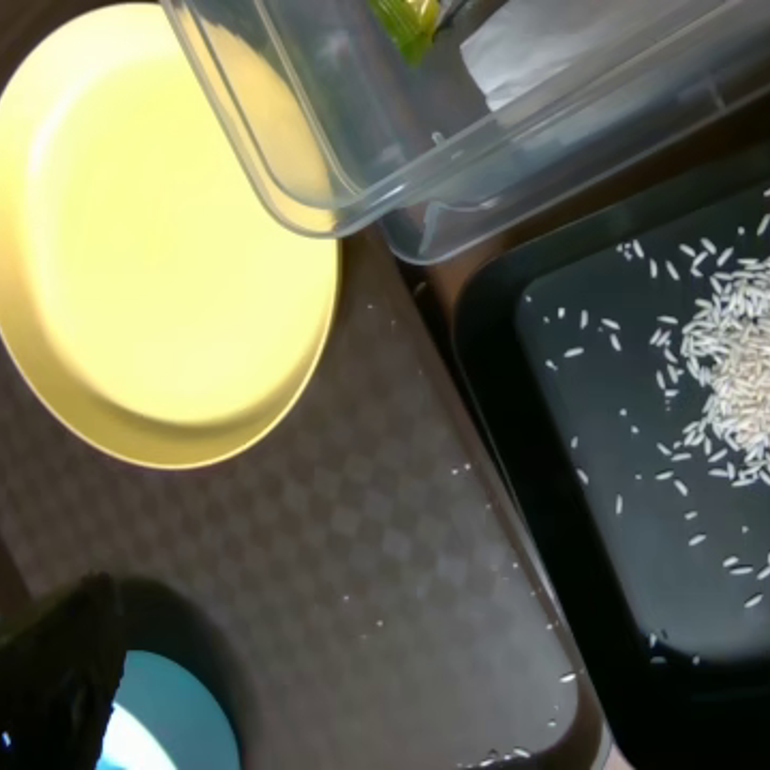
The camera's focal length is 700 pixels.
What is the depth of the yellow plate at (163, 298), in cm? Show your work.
Actual span ≈ 18.7 cm
Opposite edges: (11, 83), (268, 430)
Span in pixels = sqrt((268 - 11)^2 + (430 - 83)^2) = 432 px
Depth = focal length * actual span / span in pixels = 700 * 18.7 / 432 = 30.3 cm
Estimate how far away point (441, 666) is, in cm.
29.1
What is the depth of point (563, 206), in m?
0.239
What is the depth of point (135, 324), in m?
0.313
